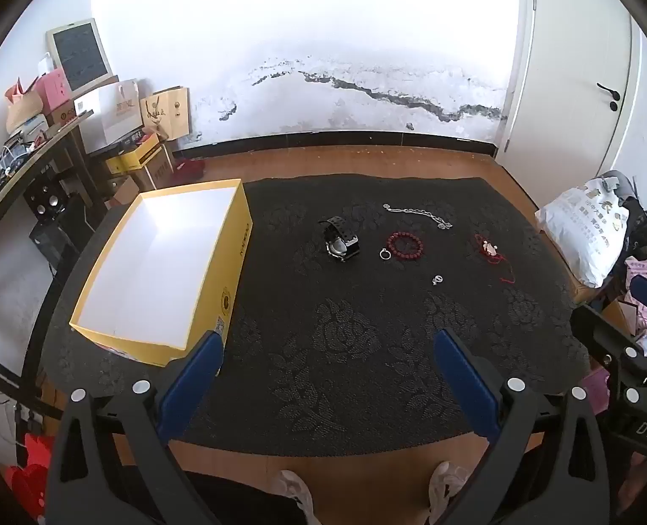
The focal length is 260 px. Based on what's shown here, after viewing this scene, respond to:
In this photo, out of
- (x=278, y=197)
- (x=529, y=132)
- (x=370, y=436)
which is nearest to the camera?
(x=370, y=436)

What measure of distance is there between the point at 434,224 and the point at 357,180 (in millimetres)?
212

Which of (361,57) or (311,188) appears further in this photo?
(361,57)

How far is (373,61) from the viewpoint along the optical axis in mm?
1193

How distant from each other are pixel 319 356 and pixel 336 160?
4.580 feet

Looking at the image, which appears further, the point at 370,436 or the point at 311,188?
the point at 311,188

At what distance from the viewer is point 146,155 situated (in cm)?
109.2

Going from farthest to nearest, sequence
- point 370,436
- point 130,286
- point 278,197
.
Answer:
point 278,197, point 130,286, point 370,436

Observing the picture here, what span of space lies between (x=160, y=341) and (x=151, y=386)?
0.347m

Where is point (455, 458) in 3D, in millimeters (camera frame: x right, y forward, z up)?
(409, 556, -614)

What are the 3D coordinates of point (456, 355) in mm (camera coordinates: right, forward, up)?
(52, 87, -36)

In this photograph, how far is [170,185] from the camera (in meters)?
1.394

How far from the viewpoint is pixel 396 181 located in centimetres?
58.9

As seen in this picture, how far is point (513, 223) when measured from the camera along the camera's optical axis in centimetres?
49.7

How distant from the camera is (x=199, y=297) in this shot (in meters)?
0.268

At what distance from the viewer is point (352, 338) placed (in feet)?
1.149

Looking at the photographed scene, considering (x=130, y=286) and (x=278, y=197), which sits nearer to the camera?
(x=130, y=286)

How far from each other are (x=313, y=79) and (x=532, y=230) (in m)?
1.426

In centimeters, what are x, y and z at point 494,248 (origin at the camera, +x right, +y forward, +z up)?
(34.4, 44.3, 2.6)

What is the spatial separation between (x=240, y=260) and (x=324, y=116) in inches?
55.97

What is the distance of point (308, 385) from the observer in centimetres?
30.8

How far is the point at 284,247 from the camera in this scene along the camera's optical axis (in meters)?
0.461

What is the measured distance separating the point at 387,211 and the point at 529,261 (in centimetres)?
33.3
